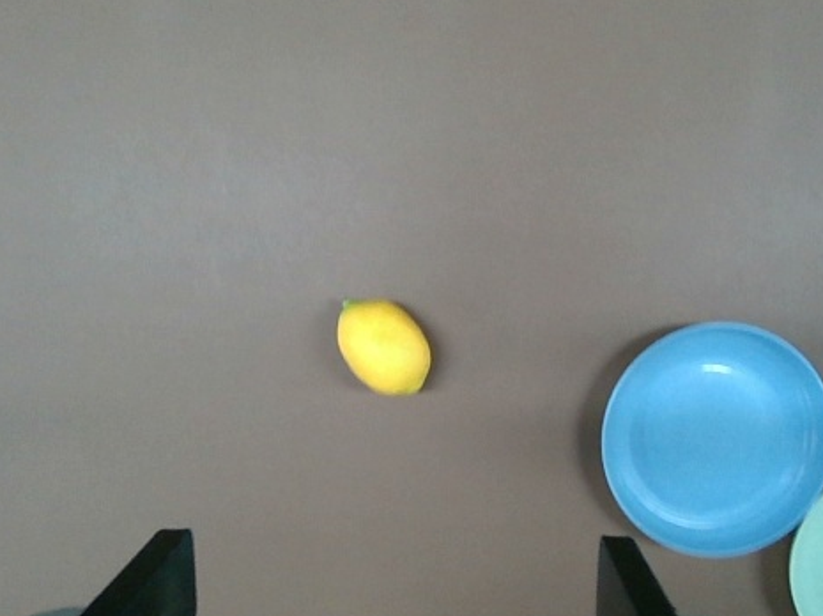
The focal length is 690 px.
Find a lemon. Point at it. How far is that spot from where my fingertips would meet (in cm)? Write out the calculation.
Where the fingertips would meet: at (397, 569), depth ≈ 16.4 cm
Lemon: at (386, 351), depth ≈ 54.1 cm
Ahead = object depth − fingertip depth = 54.1 − 16.4 = 37.7 cm
Right of the fingertips ≈ -3.2 cm
Down from the fingertips ≈ -3.0 cm
Total distance = √(ahead² + right² + down²) = √(37.7² + (-3.2)² + (-3.0)²) = 38.0 cm
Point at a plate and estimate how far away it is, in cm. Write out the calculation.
Pixel: (721, 427)
Opposite edges: (718, 323), (718, 554)
Size in pixels = 554 − 323 = 231 px
Real size ≈ 19.9 cm
Distance = focal length × real size ÷ size in pixels = 690 × 19.9 ÷ 231 = 59.4 cm
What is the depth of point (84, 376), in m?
0.60
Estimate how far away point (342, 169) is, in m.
0.59
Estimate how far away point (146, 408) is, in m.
0.60
